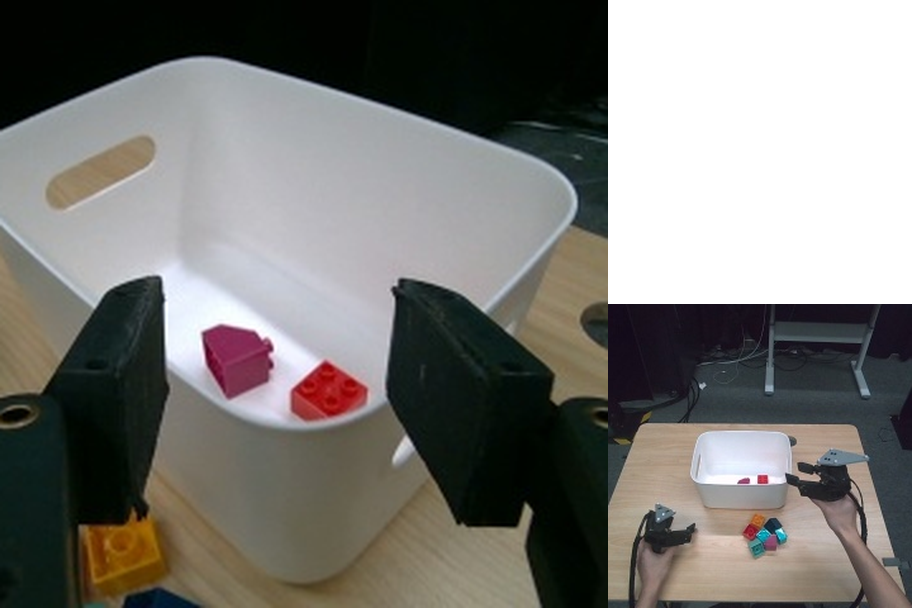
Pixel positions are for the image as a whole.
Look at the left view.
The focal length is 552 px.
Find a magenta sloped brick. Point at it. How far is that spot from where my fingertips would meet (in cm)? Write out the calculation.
Where the fingertips would meet: pixel (277, 346), depth: about 11.2 cm
Magenta sloped brick: pixel (239, 355), depth: about 31.7 cm
Ahead = object depth - fingertip depth = 31.7 - 11.2 = 20.5 cm
Right of the fingertips: about -0.5 cm
Down from the fingertips: about 2.1 cm
Total distance = sqrt(ahead^2 + right^2 + down^2) = sqrt(20.5^2 + (-0.5)^2 + 2.1^2) = 20.6 cm
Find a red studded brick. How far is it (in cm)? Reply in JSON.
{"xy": [330, 386], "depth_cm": 31.0}
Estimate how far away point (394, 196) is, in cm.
30.2
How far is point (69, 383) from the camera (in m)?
0.073
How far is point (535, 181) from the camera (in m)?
0.234
